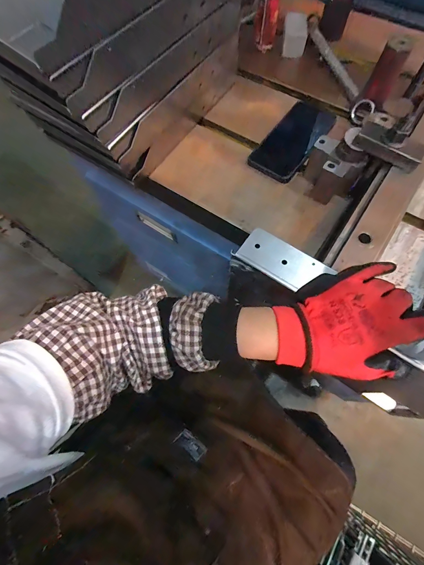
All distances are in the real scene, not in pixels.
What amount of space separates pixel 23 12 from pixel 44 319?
328 mm

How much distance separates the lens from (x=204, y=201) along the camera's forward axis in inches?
17.08

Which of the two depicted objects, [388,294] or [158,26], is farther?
[158,26]

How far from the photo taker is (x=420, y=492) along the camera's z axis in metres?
0.912

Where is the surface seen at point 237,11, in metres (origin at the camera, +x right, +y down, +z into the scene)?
(0.038, -0.409, 0.415)

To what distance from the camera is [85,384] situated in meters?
0.239

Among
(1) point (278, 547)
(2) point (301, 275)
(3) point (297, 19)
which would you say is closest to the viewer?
(2) point (301, 275)

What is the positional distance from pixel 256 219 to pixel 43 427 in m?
0.362

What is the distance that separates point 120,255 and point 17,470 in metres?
1.149

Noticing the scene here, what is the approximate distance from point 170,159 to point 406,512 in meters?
1.270

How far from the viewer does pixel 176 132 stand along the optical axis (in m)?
0.466

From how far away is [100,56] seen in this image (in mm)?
298

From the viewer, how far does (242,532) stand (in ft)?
1.246

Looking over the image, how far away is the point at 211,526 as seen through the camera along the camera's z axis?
0.336m

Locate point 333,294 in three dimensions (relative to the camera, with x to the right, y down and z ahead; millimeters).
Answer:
(114, 11, 259)

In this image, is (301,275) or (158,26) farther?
(158,26)

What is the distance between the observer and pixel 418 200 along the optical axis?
419mm

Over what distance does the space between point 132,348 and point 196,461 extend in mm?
232

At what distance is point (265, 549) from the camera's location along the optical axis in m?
0.389

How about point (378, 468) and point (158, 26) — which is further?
point (378, 468)

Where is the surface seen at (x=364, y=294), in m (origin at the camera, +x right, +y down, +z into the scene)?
(0.137, 0.011, 0.247)

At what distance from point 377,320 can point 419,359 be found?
72mm

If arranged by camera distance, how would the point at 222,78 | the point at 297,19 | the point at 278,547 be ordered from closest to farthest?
the point at 278,547
the point at 222,78
the point at 297,19
